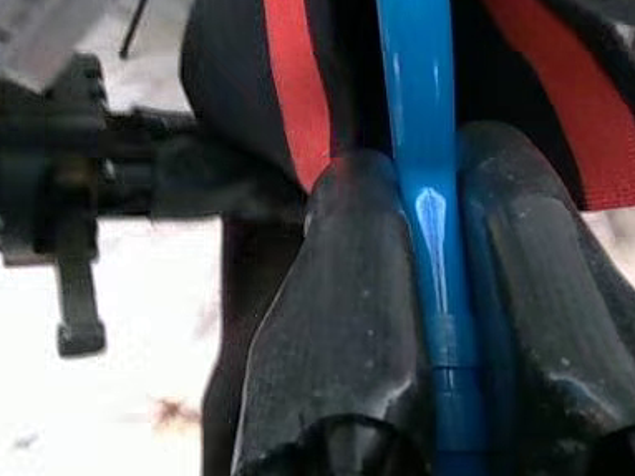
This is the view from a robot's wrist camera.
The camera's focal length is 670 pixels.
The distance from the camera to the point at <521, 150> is 0.083 m.
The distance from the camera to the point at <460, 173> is 0.083 m.
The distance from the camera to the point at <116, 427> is 1.054 m.
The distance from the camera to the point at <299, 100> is 0.116 m.
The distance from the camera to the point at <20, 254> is 0.208 m.
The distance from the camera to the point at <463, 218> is 0.080 m.
